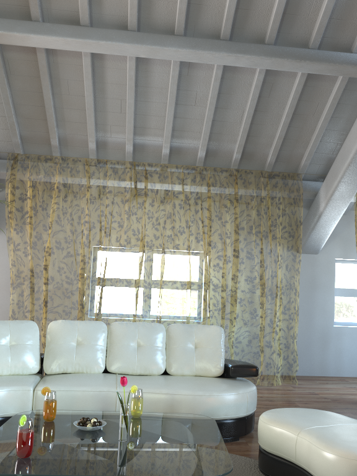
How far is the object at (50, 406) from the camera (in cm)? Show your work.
Opposite edges: (48, 387), (50, 421)
True size ~ 19.8 cm
Size in the image = sqrt((50 - 48)**2 + (421 - 387)**2) = 34 px
Focal length ~ 550 px
Depth = focal length * true size / size in the image = 550 * 19.8 / 34 = 320.3 cm
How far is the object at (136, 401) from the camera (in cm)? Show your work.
Opposite edges: (136, 385), (134, 417)
True size ~ 19.4 cm
Size in the image = sqrt((136 - 134)**2 + (417 - 385)**2) = 32 px
Depth = focal length * true size / size in the image = 550 * 19.4 / 32 = 333.4 cm
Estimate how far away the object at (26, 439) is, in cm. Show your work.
Opposite edges: (25, 415), (23, 458)
True size ~ 19.4 cm
Size in the image = sqrt((25 - 23)**2 + (458 - 415)**2) = 43 px
Depth = focal length * true size / size in the image = 550 * 19.4 / 43 = 248.1 cm
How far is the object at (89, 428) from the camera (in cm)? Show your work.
Opposite edges: (73, 424), (106, 423)
True size ~ 18.6 cm
Size in the image = sqrt((106 - 73)**2 + (424 - 423)**2) = 33 px
Depth = focal length * true size / size in the image = 550 * 18.6 / 33 = 310.0 cm
